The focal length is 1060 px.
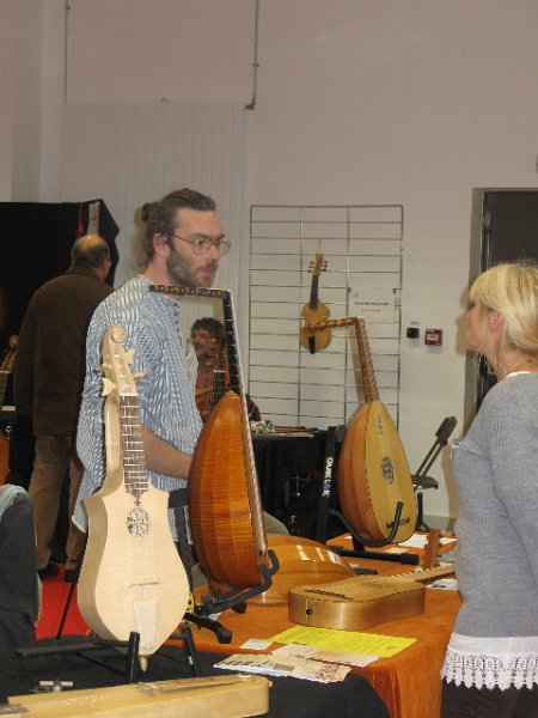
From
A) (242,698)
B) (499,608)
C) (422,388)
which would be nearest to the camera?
(242,698)

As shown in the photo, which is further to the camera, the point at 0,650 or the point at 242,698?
the point at 0,650

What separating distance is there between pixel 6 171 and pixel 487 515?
6026mm

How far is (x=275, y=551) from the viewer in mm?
2719

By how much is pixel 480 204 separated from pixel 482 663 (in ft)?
16.5

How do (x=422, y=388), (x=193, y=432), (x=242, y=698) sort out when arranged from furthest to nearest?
(x=422, y=388), (x=193, y=432), (x=242, y=698)

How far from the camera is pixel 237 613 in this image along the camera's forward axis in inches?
98.1

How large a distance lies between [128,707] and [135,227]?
611cm

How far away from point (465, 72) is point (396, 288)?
4.68ft

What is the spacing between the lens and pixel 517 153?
6.62 m

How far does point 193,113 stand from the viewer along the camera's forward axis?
7.29 m

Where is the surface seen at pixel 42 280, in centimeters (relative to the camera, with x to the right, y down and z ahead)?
(-156, -54, 734)

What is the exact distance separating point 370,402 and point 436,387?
352 centimetres

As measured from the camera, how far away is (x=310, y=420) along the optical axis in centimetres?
706

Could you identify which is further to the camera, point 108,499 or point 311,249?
point 311,249

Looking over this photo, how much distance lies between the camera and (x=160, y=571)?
5.87 feet

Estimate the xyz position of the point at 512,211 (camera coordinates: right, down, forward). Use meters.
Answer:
(1.53, -0.93, 6.68)

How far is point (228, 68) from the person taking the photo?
732 cm

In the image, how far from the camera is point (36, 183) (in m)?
7.73

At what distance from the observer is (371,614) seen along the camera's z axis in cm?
242

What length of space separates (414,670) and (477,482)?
18.2 inches

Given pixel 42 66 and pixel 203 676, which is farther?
pixel 42 66

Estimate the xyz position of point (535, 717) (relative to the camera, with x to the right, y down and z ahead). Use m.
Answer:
(0.52, 0.70, 2.08)
